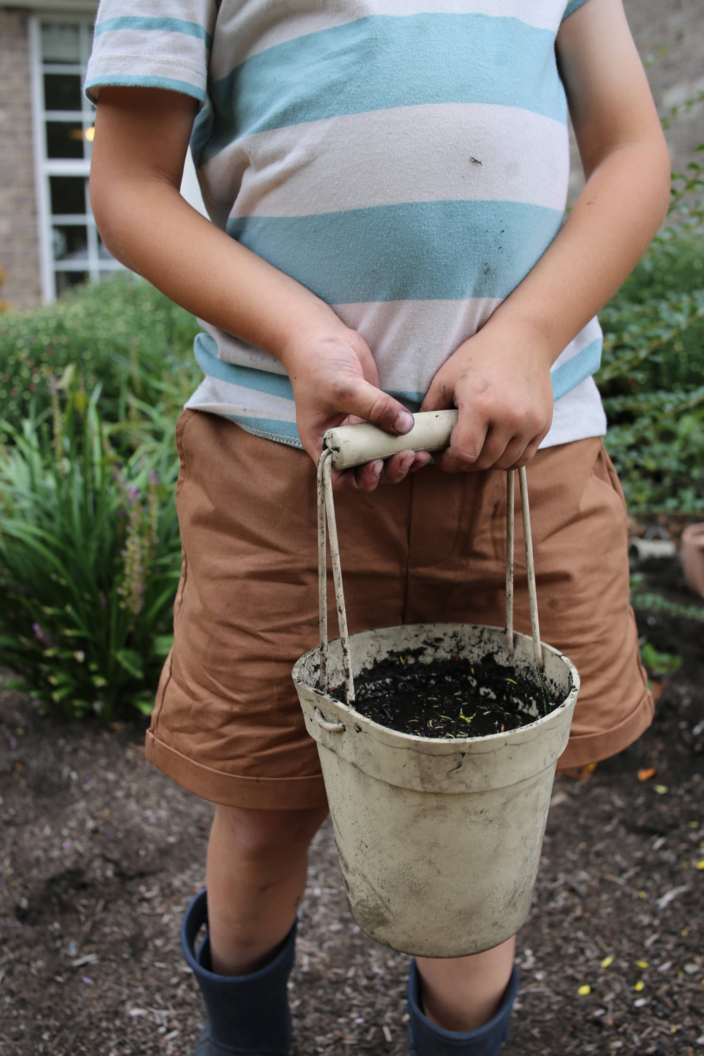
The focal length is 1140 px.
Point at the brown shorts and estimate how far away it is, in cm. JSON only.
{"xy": [383, 588], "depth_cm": 73.8}
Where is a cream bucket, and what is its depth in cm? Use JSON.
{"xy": [428, 788], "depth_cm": 58.7}
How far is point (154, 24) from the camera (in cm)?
67.8
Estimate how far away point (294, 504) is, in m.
0.719
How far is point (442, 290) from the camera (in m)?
0.685
